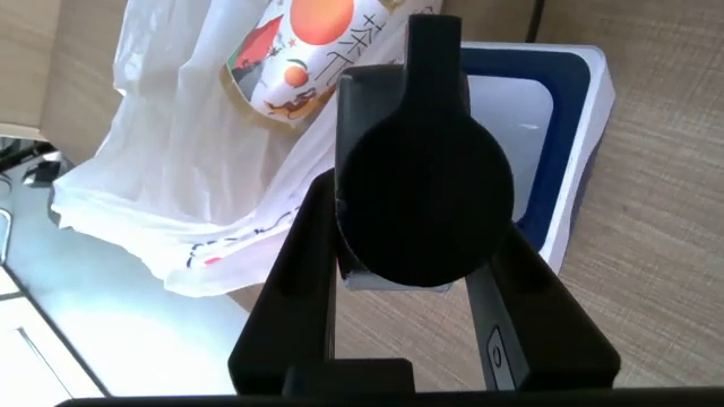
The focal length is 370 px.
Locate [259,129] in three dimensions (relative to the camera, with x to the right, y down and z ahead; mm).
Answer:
(-83, -61, 304)

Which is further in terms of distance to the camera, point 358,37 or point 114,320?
point 114,320

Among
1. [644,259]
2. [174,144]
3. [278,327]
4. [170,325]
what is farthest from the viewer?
[170,325]

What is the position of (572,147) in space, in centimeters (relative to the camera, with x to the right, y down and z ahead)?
(8.4, -2.2, 14.7)

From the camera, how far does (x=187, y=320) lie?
5.004 feet

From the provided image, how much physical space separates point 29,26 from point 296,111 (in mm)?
509

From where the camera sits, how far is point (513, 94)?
15.9 centimetres

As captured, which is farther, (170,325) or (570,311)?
(170,325)

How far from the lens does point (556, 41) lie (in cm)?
20.8

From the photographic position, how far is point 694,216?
0.177 metres

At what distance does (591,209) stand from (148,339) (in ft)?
6.262

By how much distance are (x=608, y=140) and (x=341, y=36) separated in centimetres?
16.0

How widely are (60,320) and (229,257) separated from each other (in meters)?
2.530

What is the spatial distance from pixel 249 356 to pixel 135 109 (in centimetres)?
29.6

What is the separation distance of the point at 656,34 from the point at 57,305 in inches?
109.11

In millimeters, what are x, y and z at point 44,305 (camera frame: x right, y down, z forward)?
(-1882, 609, 2183)

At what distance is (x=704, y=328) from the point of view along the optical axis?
17.6 centimetres

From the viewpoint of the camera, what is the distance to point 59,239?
6.928 feet

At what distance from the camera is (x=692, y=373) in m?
0.178

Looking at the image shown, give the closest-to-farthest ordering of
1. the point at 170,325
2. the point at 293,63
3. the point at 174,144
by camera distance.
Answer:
the point at 293,63 < the point at 174,144 < the point at 170,325

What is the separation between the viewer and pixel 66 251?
81.12 inches

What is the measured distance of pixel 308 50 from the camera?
228 millimetres

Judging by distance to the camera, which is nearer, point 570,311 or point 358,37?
point 570,311
